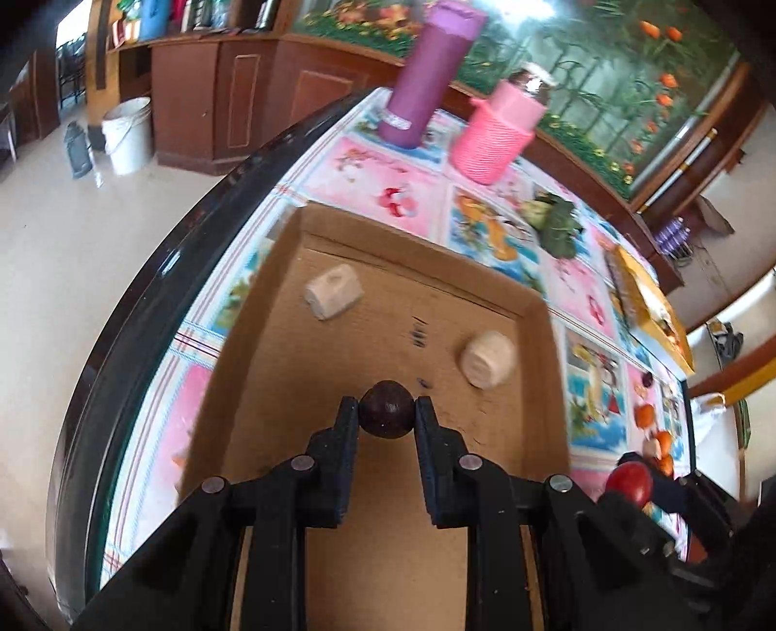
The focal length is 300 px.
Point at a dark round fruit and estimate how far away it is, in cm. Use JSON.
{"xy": [387, 409], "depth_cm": 11.6}
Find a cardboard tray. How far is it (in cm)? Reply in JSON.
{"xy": [272, 272], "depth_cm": 16.7}
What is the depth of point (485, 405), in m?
0.196
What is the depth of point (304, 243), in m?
0.205
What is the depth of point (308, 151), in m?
0.258
